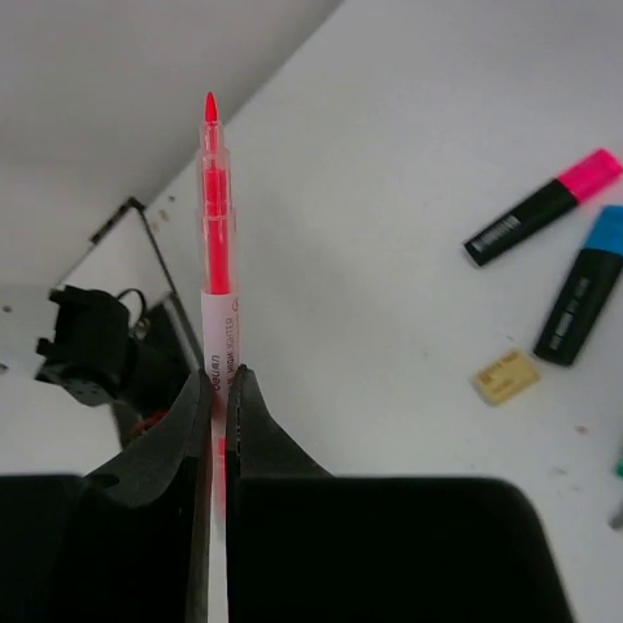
With the gripper at the image centre, which of its sides is less likely to bump the yellowish eraser, left or right?
Left
If this photo were mirrored side-to-side, on which side of centre would the yellowish eraser be: left or right?
Left
